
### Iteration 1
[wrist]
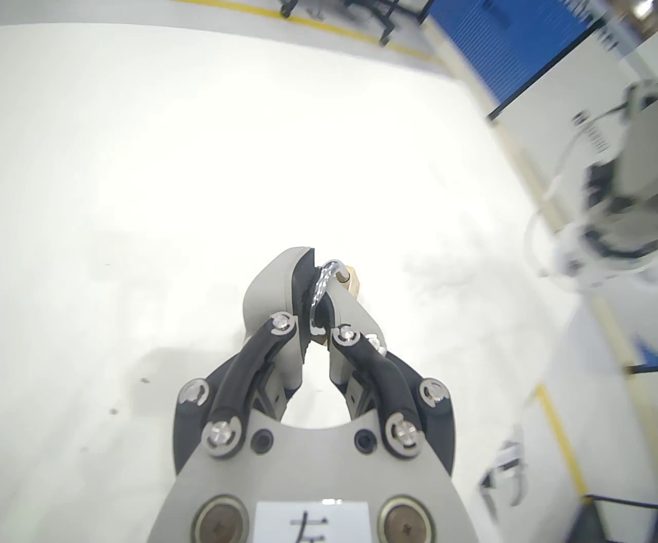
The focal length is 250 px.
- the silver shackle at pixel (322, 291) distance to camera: 111 mm
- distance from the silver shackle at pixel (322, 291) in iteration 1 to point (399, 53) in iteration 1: 2881 mm

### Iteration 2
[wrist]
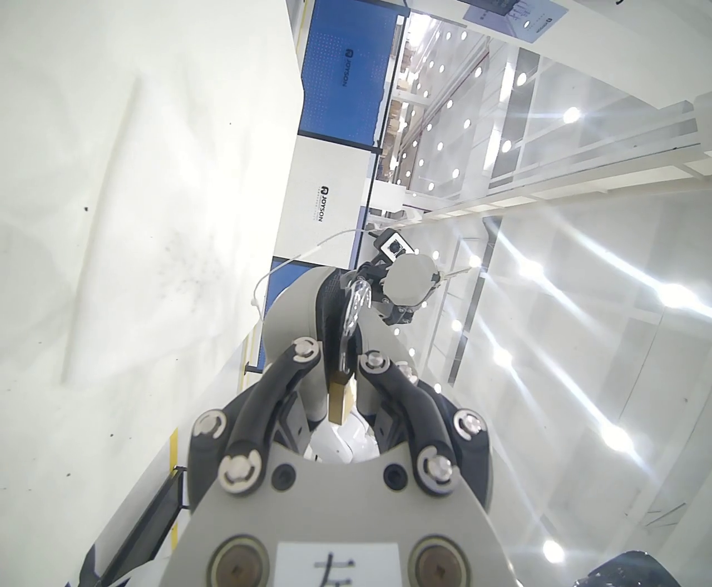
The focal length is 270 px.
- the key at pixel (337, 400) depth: 120 mm
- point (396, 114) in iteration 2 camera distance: 6582 mm
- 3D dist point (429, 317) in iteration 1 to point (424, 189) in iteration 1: 185 mm

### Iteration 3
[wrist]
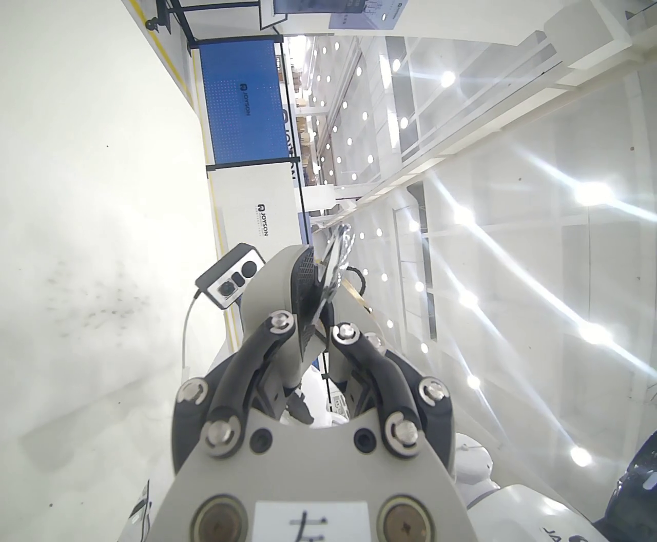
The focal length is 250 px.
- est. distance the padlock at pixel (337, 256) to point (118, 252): 266 mm
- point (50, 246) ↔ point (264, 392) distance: 220 mm
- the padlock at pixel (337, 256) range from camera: 121 mm
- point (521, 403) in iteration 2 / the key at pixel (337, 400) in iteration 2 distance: 5712 mm
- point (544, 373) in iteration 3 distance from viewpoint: 3886 mm
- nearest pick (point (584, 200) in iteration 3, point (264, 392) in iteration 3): point (264, 392) in iteration 3
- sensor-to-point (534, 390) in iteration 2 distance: 4368 mm
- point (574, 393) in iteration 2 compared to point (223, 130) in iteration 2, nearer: point (223, 130) in iteration 2
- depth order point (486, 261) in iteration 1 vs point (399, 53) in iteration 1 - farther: point (399, 53) in iteration 1
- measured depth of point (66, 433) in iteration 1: 128 mm
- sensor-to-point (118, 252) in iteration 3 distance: 258 mm
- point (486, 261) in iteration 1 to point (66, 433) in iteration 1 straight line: 480 mm
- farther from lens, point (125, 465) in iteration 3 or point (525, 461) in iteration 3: point (525, 461) in iteration 3
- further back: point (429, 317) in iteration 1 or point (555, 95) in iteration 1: point (555, 95) in iteration 1
